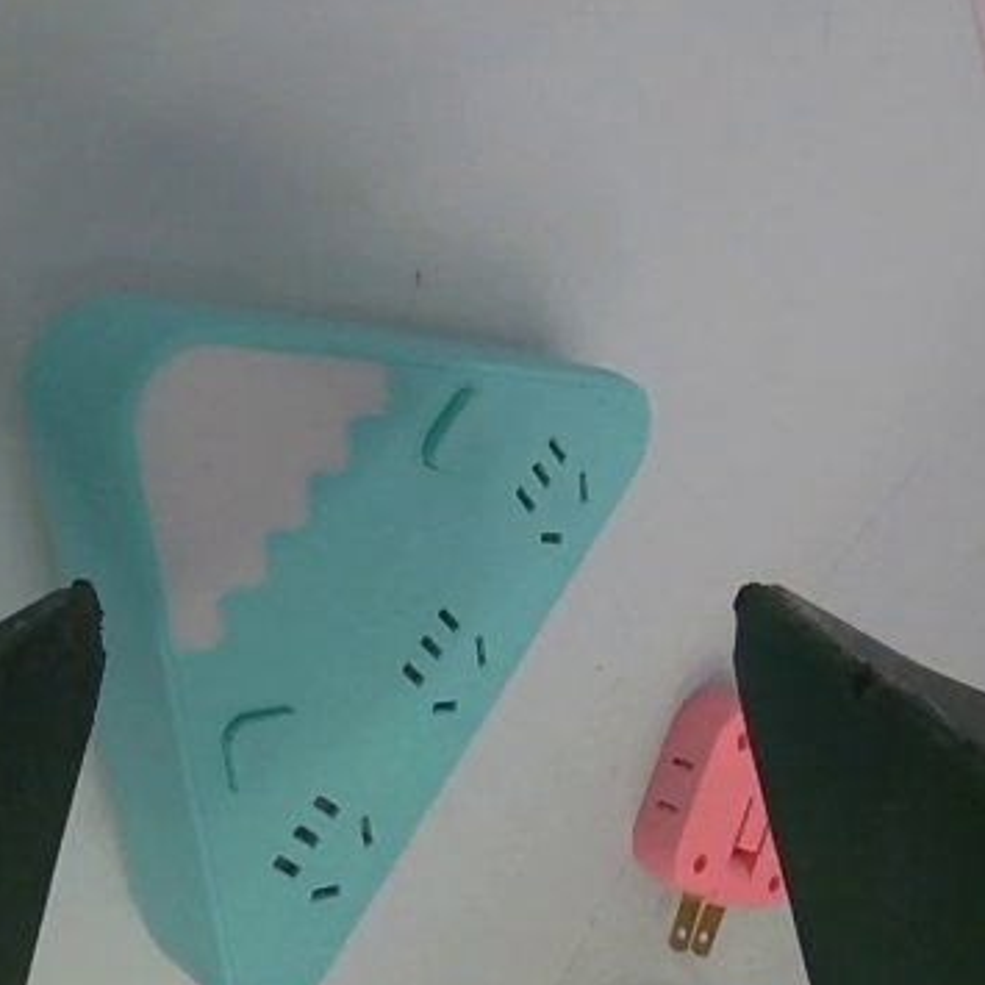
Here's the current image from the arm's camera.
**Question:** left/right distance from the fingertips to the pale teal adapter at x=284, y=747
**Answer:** Probably 2.2cm to the left.

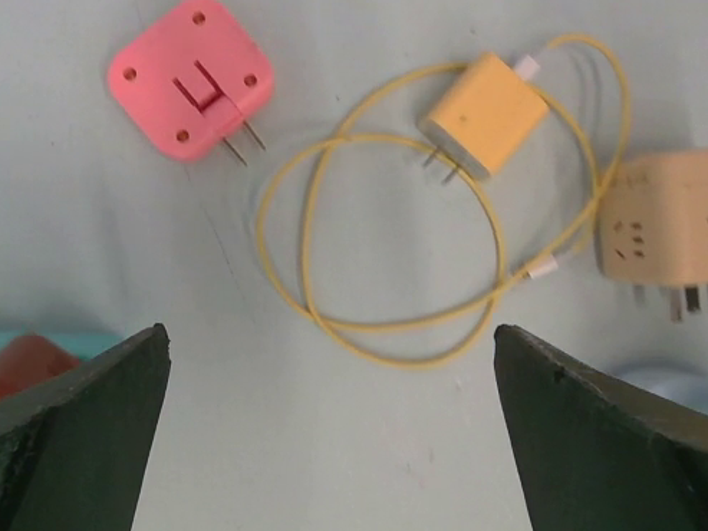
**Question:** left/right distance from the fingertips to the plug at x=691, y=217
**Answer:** Probably 15.1cm to the right.

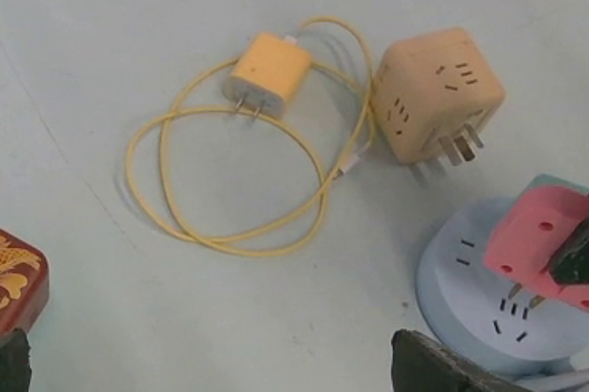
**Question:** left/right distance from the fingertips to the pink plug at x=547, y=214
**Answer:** Probably 14.3cm to the right.

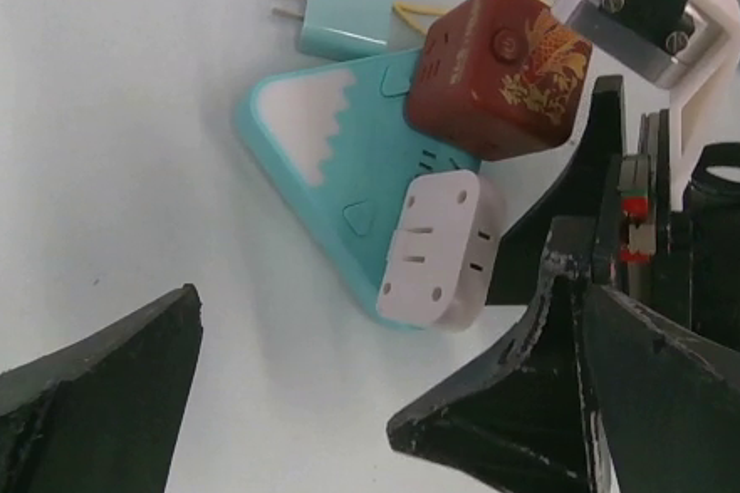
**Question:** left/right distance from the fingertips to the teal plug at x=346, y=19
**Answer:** Probably 2.3cm to the left.

